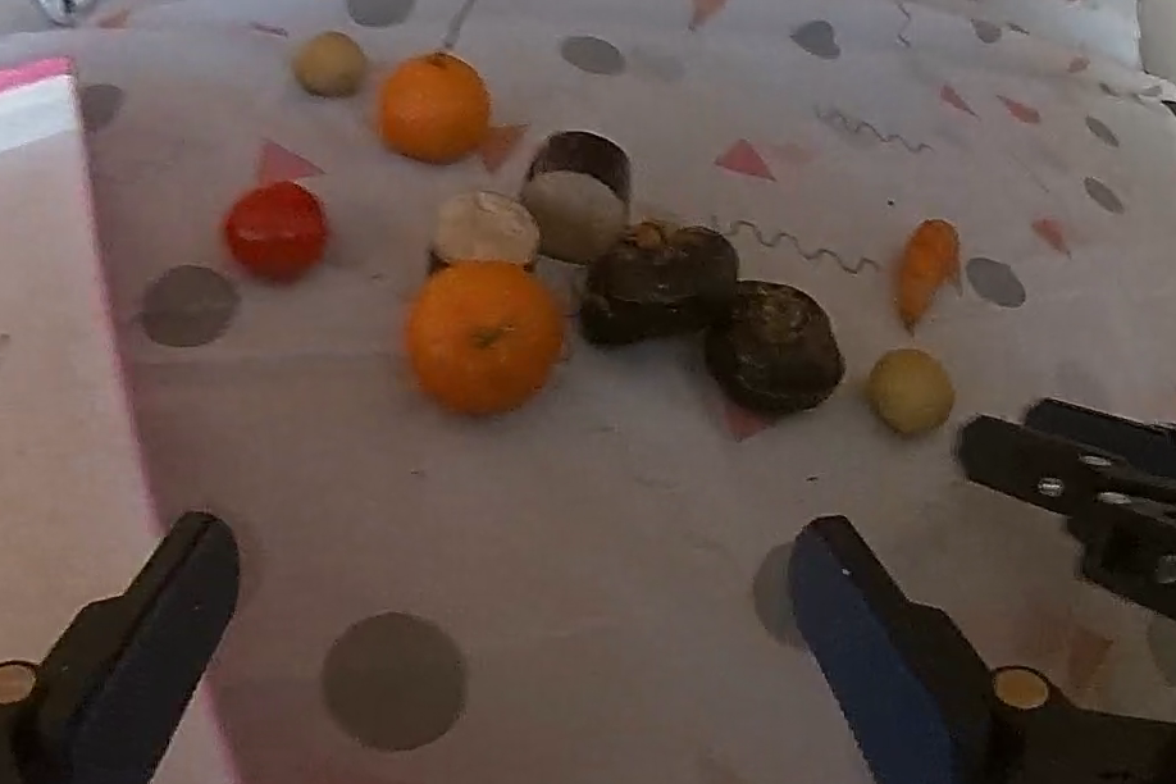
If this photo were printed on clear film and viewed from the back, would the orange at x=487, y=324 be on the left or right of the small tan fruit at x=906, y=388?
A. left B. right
B.
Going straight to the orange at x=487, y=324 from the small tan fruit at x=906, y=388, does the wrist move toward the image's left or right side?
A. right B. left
B.
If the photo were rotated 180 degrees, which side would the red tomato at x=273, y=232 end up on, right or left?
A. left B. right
B.
